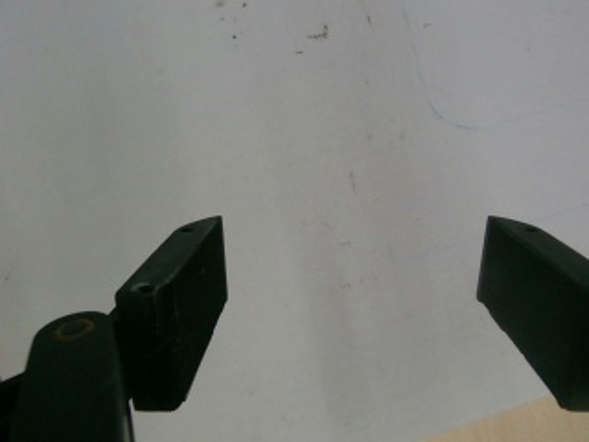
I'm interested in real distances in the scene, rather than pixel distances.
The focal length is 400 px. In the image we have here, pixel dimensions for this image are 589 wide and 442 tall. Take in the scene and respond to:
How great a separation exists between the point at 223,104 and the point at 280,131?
0.129 ft

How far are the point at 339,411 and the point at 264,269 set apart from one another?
10.6cm

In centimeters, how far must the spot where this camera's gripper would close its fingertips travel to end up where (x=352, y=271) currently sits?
15.2

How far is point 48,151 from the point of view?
246 millimetres

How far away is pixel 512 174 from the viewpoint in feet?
0.88

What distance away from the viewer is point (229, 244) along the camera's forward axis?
0.25m

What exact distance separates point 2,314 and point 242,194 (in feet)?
0.52

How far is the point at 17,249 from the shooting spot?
0.25 m

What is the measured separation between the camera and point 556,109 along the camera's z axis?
0.880 ft

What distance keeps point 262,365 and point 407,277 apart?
111 mm

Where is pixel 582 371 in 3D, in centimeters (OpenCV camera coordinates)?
(5.2, 2.7, 6.8)

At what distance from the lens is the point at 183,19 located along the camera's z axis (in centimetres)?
25.0

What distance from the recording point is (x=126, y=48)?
24.8 cm

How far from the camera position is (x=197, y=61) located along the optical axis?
0.824 feet

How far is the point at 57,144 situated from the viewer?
9.71 inches

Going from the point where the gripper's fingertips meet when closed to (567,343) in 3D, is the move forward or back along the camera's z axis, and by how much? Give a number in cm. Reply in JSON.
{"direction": "back", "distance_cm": 4.0}

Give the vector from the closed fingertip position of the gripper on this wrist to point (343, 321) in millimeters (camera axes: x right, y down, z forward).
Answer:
(17, 59, 148)

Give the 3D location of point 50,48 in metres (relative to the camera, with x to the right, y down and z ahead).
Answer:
(-0.145, -0.103, 0.245)

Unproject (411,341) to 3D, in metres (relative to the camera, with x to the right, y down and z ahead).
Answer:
(0.079, 0.081, 0.263)

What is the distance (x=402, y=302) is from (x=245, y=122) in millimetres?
155

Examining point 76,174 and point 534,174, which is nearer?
point 76,174

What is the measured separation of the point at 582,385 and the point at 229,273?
208 mm

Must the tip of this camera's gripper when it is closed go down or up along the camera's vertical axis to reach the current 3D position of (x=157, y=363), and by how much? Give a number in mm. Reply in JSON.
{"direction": "down", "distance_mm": 18}

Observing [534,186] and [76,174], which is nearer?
[76,174]
